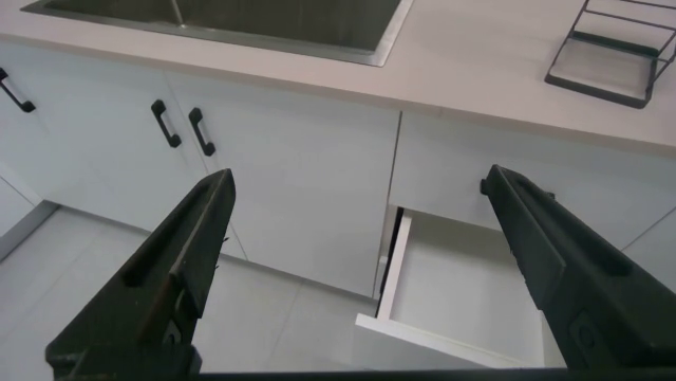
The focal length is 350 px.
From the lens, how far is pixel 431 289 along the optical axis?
0.719 meters

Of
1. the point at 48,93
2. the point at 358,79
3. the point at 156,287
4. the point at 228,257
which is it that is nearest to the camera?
the point at 156,287

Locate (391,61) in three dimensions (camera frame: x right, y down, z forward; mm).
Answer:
(83, -195, 510)

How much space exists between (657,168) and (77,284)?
4.879 ft

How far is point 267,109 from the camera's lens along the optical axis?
55.2 centimetres

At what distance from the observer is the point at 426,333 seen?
0.522 m

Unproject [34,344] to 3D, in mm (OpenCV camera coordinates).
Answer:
(-907, 456, 1028)

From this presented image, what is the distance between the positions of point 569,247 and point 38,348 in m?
1.404

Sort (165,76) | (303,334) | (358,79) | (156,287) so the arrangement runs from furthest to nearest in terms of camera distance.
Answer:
(303,334)
(165,76)
(358,79)
(156,287)

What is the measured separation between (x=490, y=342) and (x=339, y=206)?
1.280ft

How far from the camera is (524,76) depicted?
0.490m

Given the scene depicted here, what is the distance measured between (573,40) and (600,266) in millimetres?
627

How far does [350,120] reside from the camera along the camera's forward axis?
0.519 m

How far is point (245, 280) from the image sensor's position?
1123 mm

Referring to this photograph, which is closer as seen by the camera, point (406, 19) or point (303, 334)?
point (406, 19)

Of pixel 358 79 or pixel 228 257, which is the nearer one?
pixel 358 79

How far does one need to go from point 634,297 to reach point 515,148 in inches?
17.59

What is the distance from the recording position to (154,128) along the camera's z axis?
683mm

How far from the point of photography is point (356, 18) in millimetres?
627

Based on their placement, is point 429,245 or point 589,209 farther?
point 429,245

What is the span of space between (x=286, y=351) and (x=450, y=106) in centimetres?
84.2

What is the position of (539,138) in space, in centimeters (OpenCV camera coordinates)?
(26.4, -7.1, 44.3)

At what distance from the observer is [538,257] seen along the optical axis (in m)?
0.097
